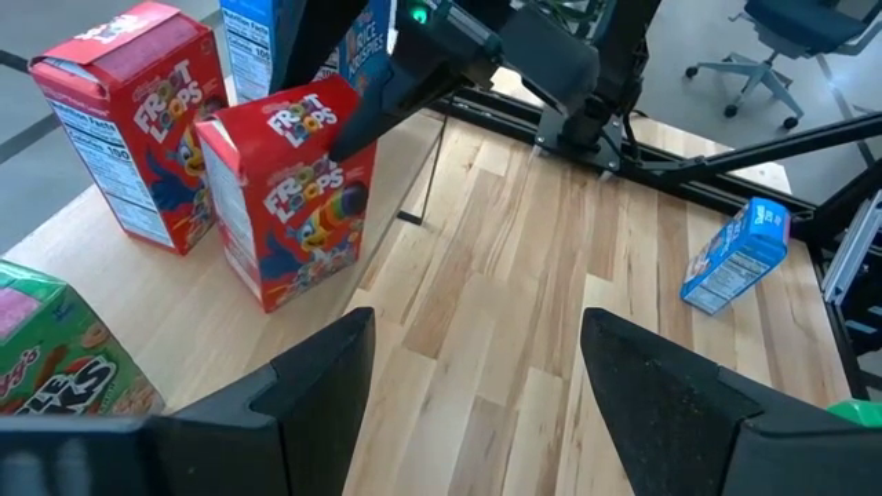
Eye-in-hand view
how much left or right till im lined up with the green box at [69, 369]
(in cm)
Left by 14.2 centimeters

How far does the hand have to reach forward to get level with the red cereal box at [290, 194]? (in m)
0.106 meters

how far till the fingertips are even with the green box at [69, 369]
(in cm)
3.5 centimeters

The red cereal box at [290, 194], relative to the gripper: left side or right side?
Left

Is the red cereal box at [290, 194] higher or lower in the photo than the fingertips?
Higher

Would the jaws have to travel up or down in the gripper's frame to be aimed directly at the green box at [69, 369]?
Down

